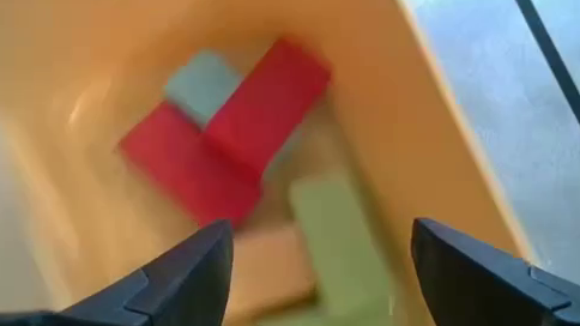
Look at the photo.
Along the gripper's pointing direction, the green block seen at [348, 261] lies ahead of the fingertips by 4.8 cm.
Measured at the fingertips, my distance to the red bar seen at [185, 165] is 8.4 cm.
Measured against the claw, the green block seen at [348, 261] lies right.
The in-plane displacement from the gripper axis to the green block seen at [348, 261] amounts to 1.4 cm to the right and 4.2 cm down.
